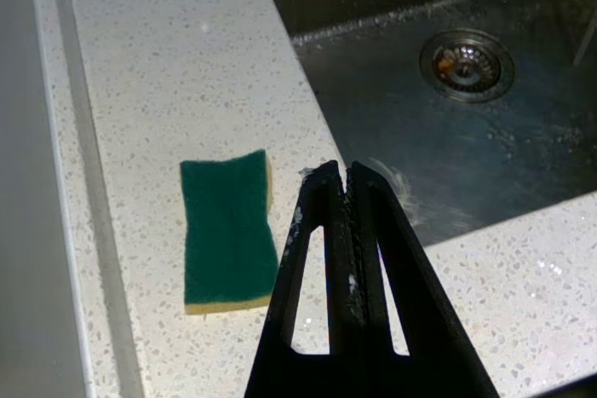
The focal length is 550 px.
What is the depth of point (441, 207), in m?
0.602
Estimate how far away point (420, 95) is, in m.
0.682
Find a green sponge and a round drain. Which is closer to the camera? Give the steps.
Green sponge: pixel (230, 275), depth ~ 32.4 cm
Round drain: pixel (468, 69), depth ~ 70.1 cm
Depths: 32.4 < 70.1
Closer: green sponge
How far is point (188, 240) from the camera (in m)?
0.340
